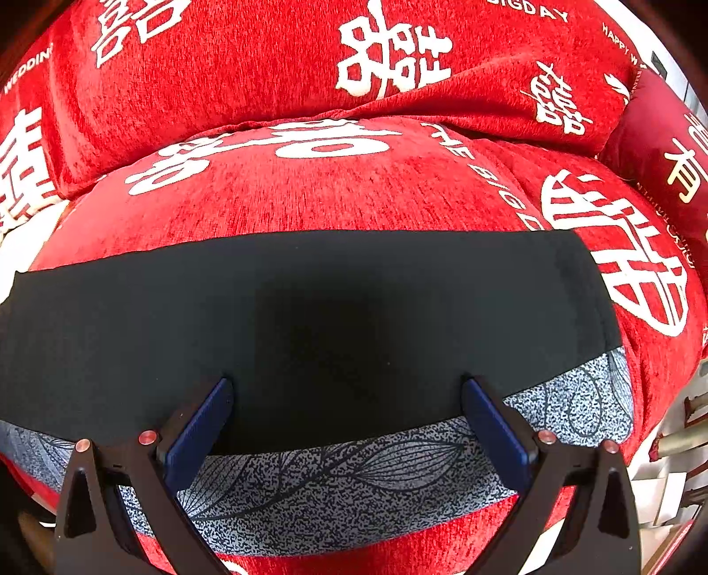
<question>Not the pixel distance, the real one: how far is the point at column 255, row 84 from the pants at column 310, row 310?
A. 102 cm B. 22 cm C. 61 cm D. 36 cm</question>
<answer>D.</answer>
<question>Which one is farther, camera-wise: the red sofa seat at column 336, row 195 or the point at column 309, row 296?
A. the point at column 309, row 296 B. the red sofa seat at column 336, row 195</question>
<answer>B.</answer>
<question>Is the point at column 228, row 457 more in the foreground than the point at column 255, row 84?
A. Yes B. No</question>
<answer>A.</answer>
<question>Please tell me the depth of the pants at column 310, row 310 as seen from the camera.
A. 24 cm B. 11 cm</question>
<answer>B.</answer>
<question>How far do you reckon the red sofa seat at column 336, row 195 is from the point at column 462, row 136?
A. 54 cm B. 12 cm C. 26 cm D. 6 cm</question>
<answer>C.</answer>
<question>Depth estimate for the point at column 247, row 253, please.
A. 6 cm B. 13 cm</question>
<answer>B.</answer>
